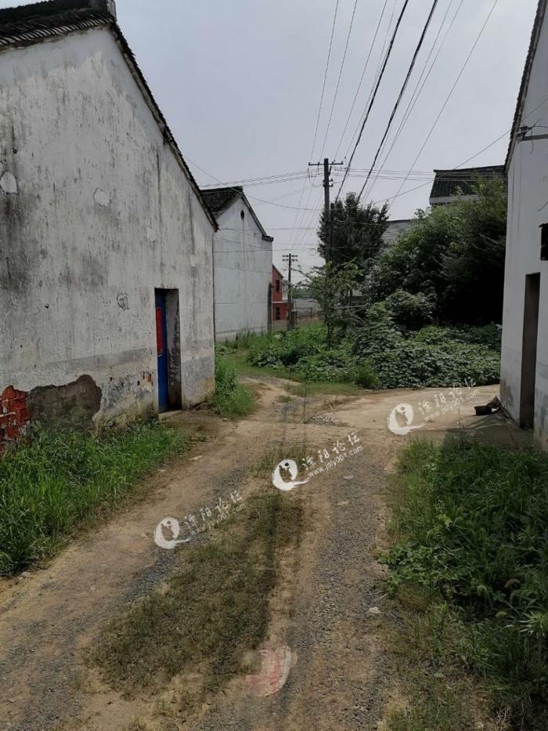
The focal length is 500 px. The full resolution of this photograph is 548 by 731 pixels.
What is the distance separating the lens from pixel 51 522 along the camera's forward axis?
172 inches

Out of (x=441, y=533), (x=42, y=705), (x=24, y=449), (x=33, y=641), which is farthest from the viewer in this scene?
(x=24, y=449)

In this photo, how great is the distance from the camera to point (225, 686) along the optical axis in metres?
2.67

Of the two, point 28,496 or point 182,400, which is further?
point 182,400

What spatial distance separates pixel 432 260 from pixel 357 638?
818 inches

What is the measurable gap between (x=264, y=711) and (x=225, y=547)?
172cm

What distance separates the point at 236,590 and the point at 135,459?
298cm

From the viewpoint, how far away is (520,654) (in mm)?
2695

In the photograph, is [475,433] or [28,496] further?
[475,433]

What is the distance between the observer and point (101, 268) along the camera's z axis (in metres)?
6.70

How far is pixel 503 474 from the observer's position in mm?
4887

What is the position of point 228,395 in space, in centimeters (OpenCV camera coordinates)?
(-93, 62, 1040)

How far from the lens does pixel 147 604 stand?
339 cm

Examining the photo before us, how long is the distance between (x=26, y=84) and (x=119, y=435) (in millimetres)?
4348

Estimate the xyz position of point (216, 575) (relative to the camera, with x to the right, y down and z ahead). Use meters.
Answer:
(-0.43, 1.56, 3.74)

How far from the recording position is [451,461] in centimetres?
568

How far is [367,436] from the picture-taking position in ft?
25.6

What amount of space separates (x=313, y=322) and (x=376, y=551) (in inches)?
1530

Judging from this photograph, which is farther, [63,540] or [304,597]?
[63,540]

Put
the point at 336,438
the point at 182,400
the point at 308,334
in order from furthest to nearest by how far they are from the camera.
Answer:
1. the point at 308,334
2. the point at 182,400
3. the point at 336,438

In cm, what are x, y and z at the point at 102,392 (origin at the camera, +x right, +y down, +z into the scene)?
(-232, 37, 681)

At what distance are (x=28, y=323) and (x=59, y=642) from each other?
3450mm

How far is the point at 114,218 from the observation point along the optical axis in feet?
22.8
